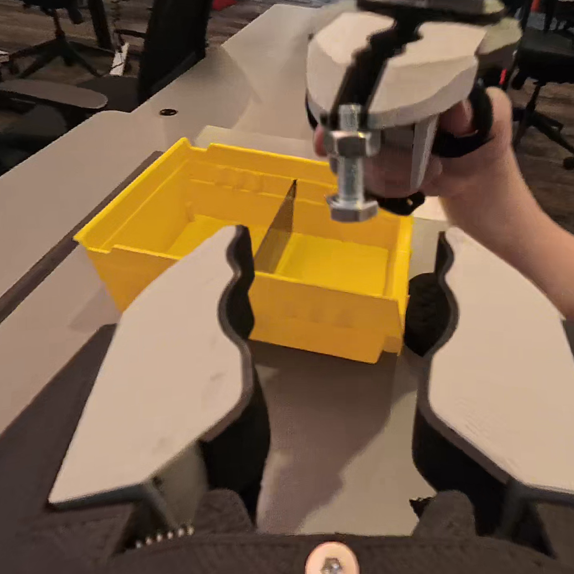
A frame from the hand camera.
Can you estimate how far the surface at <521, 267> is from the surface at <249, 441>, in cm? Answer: Roughly 33.3 centimetres.
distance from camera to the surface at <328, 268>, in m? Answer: Roughly 0.536 metres.
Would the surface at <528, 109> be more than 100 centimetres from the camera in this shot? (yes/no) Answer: Yes.
